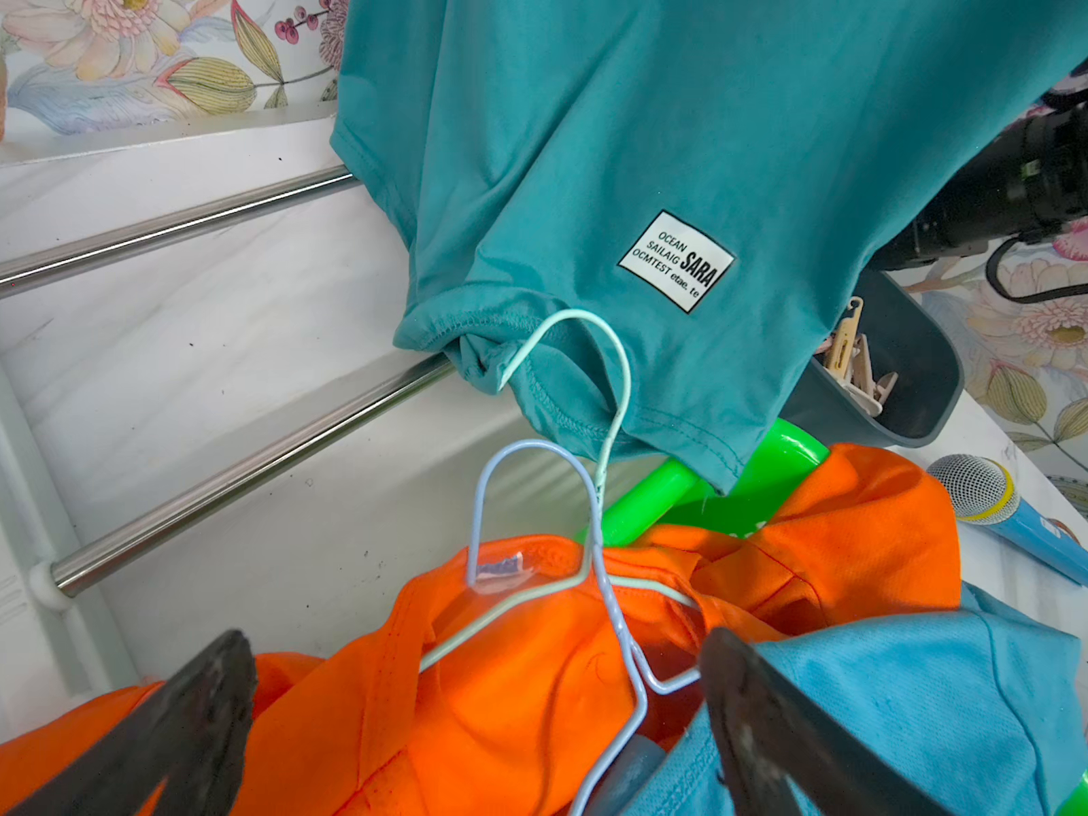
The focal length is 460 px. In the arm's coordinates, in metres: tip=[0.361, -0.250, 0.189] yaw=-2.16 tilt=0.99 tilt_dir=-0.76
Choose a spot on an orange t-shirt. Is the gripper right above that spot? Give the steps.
Orange t-shirt: pixel (483, 735)
Going straight down, the gripper lands at: (429, 659)
Gap right in the image ≈ 0.019 m
Gap up in the image ≈ -0.020 m
Image right, in the arm's axes = (cos(yaw), sin(yaw)) = (cos(-2.16), sin(-2.16)) = (-0.556, -0.831)
Image up, in the arm's axes = (-sin(yaw), cos(yaw)) = (0.831, -0.556)
Move = gap right × image right + gap up × image up = 0.019 × (-0.556, -0.831) + (-0.020) × (0.831, -0.556) = (-0.027, -0.005) m
Goal = tip + move = (0.361, -0.250) + (-0.027, -0.005) = (0.334, -0.255) m
Distance to move = √((-0.027)² + (-0.005)²) = 0.027 m
Lined up (within 0.02 m)? 0.027 ≥ 0.02, so no
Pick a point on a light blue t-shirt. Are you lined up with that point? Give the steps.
Light blue t-shirt: pixel (664, 165)
Going straight down, the gripper lands at: (429, 659)
Gap right in the image ≈ 0.092 m
Gap up in the image ≈ 0.192 m
Image right, in the arm's axes = (cos(yaw), sin(yaw)) = (cos(-2.16), sin(-2.16)) = (-0.556, -0.831)
Image up, in the arm's axes = (-sin(yaw), cos(yaw)) = (0.831, -0.556)
Move = gap right × image right + gap up × image up = 0.092 × (-0.556, -0.831) + 0.192 × (0.831, -0.556) = (0.108, -0.183) m
Goal = tip + move = (0.361, -0.250) + (0.108, -0.183) = (0.469, -0.433) m
Distance to move = √(0.108² + (-0.183)²) = 0.212 m
Lined up (within 0.02 m)? 0.212 ≥ 0.02, so no
